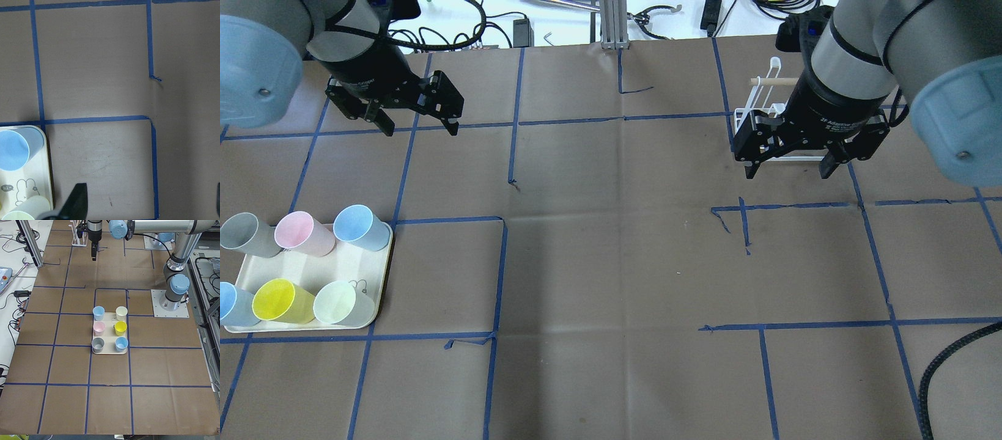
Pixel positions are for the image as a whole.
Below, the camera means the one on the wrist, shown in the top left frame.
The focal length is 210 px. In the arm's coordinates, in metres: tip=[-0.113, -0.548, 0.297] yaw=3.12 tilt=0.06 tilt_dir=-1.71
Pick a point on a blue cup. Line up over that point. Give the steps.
Blue cup: pixel (10, 148)
Where the gripper would land: (143, 130)
Gap right in the picture ≈ -0.273 m
Gap up in the picture ≈ -0.028 m
Picture right, in the arm's axes = (cos(yaw), sin(yaw)) = (cos(3.12), sin(3.12)) = (-1.000, 0.022)
Picture up, in the arm's axes = (-sin(yaw), cos(yaw)) = (-0.022, -1.000)
Move = gap right · picture right + gap up · picture up = -0.273 · (-1.000, 0.022) + (-0.028) · (-0.022, -1.000) = (0.274, 0.022) m
Goal = tip + move = (-0.113, -0.548) + (0.274, 0.022) = (0.161, -0.526) m
Length of the move = √(0.274² + 0.022²) = 0.275 m
Lined up before the move (within 0.02 m)? 0.275 ≥ 0.02, so no
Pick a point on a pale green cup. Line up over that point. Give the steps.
Pale green cup: pixel (29, 208)
Where the gripper would land: (143, 130)
Gap right in the picture ≈ -0.226 m
Gap up in the picture ≈ -0.139 m
Picture right, in the arm's axes = (cos(yaw), sin(yaw)) = (cos(3.12), sin(3.12)) = (-1.000, 0.022)
Picture up, in the arm's axes = (-sin(yaw), cos(yaw)) = (-0.022, -1.000)
Move = gap right · picture right + gap up · picture up = -0.226 · (-1.000, 0.022) + (-0.139) · (-0.022, -1.000) = (0.229, 0.134) m
Goal = tip + move = (-0.113, -0.548) + (0.229, 0.134) = (0.116, -0.414) m
Length of the move = √(0.229² + 0.134²) = 0.265 m
Lined up before the move (within 0.02 m)? 0.265 ≥ 0.02, so no
